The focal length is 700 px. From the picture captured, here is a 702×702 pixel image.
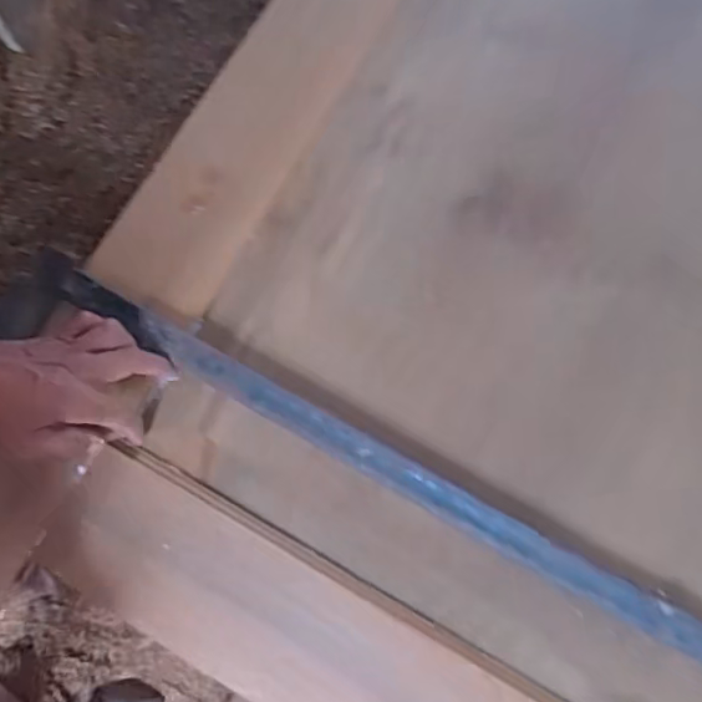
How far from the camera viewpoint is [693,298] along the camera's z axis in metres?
0.661

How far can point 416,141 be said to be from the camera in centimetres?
69.1

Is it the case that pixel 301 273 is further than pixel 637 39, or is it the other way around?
pixel 637 39

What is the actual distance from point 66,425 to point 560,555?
1.339ft

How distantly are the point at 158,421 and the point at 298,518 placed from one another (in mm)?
150

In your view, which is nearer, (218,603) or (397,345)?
(218,603)

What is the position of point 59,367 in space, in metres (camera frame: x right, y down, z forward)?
(-0.231, 0.012, 0.537)

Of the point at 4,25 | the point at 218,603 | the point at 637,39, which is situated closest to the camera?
the point at 218,603

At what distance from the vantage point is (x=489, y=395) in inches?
24.97

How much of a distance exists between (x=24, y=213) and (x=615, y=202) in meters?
0.719

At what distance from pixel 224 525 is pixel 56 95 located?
0.636m

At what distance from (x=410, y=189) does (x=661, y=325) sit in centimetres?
26.0

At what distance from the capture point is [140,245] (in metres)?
0.637

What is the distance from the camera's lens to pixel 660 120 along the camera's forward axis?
2.220 ft

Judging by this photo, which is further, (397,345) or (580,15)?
(580,15)

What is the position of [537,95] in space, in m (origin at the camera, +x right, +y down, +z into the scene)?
(0.180, -0.253, 0.695)

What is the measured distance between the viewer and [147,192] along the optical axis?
64.5 centimetres

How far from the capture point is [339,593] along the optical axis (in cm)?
57.8

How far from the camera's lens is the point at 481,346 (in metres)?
0.648

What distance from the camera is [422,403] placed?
0.626m

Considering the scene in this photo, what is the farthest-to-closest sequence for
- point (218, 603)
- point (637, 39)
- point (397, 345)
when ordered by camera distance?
point (637, 39) → point (397, 345) → point (218, 603)

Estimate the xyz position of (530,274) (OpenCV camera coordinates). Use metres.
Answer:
(0.164, -0.073, 0.666)

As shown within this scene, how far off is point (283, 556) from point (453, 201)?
0.365m
